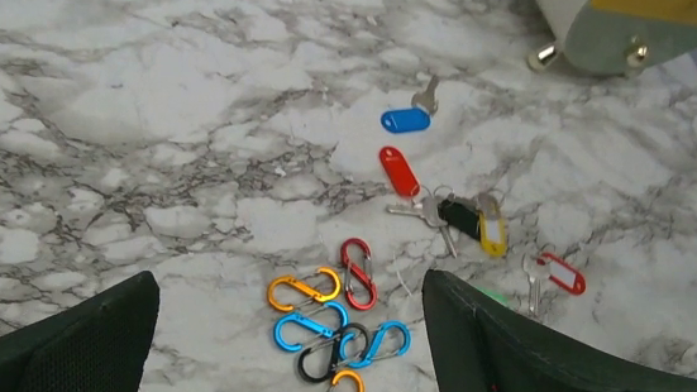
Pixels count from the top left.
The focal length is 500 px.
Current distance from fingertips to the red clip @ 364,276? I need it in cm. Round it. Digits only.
20
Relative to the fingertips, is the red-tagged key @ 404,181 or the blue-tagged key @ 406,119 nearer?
red-tagged key
